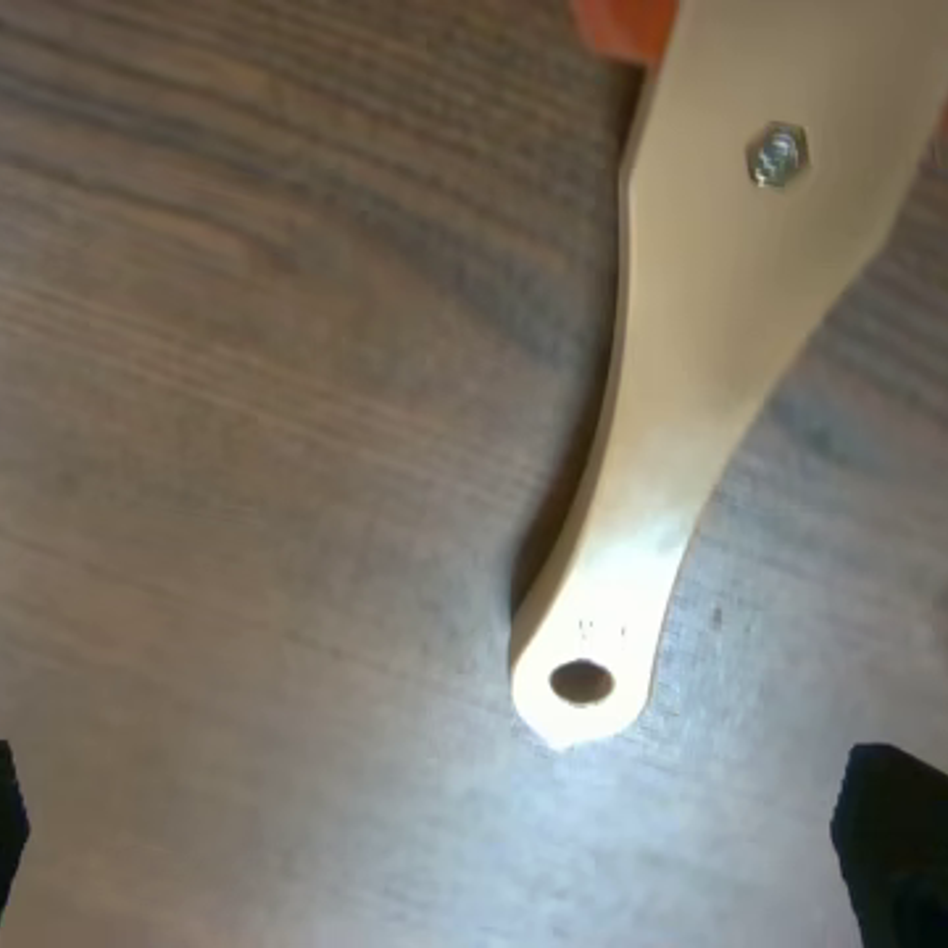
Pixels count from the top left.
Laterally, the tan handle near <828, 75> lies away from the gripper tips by 49 mm right.
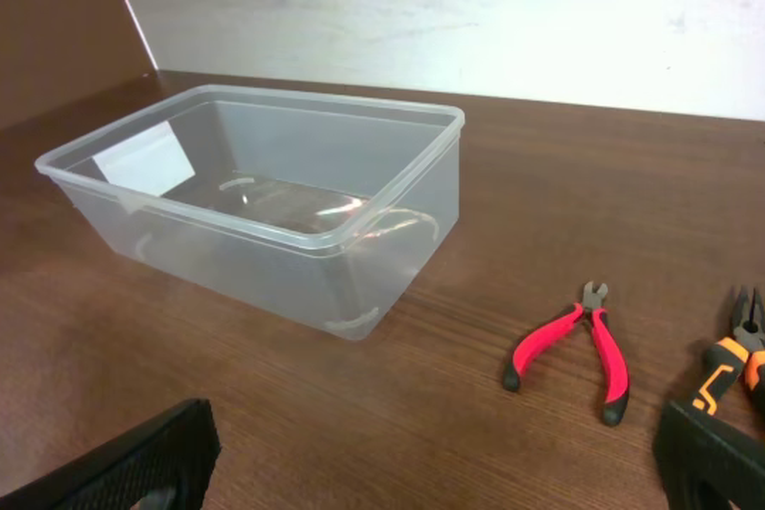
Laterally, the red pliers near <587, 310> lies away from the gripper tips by 104 mm right.
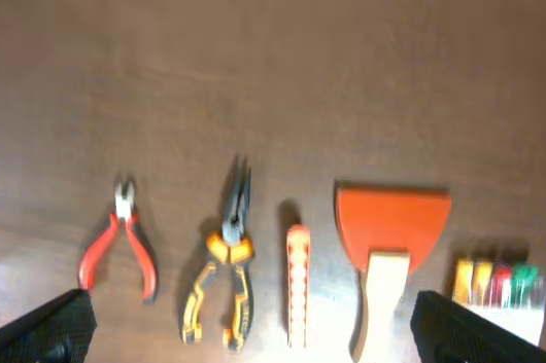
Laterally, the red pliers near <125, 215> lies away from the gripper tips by 104 mm left.
